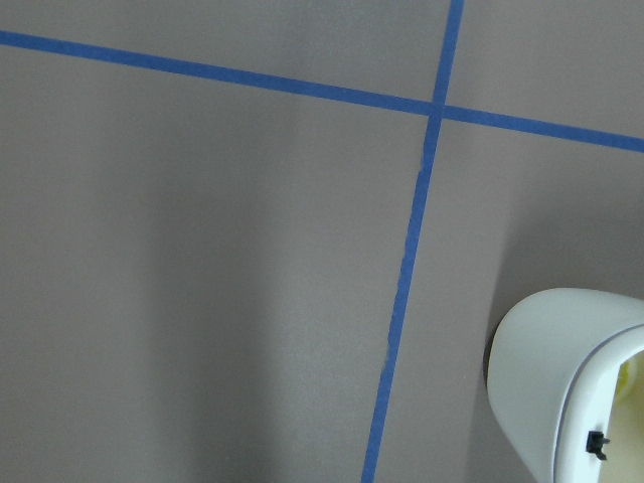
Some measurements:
Pixel (138, 286) is less than 80 cm from camera, true? Return a boolean. true
Report the point-to-point distance between pixel (302, 328) and pixel (138, 286). 13.1 cm
Tell me the distance from the viewpoint to pixel (164, 314). 36.2 cm
How far does pixel (561, 209) lie from the point of view of this shot? 35.6 cm
what depth is pixel (302, 328) at 36.4 cm
